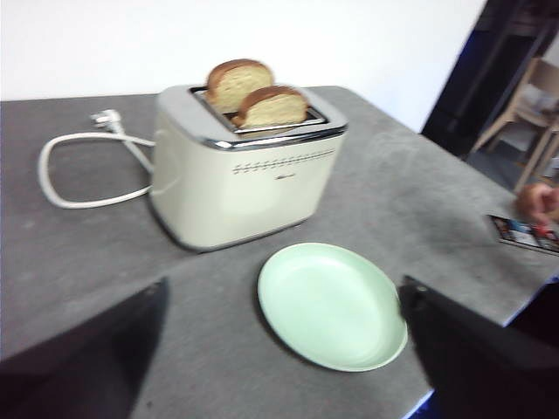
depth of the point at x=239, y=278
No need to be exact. ~53 centimetres.
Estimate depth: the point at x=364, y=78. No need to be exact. ~132 centimetres.
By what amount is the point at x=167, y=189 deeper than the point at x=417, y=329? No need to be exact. ~39 centimetres.
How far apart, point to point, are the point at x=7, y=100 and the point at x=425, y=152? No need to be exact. ~91 centimetres.
